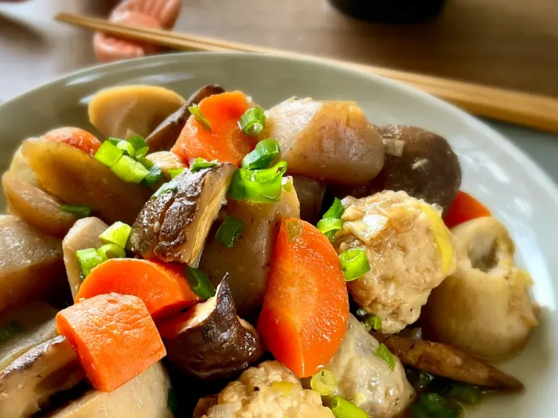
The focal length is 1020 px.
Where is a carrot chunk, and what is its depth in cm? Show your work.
Location: (304, 299)
Edge pixels: (302, 221), (304, 376)
Size in the image = sqrt((304 - 302)^2 + (376 - 221)^2) = 155 px
Real size ≈ 4.2 cm
Depth = focal length * real size / size in the image = 1020 * 4.2 / 155 = 27.6 cm
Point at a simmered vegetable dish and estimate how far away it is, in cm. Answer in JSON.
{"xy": [228, 307], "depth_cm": 26.1}
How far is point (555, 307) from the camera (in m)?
0.305
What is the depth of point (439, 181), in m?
0.312
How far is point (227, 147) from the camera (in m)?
0.301
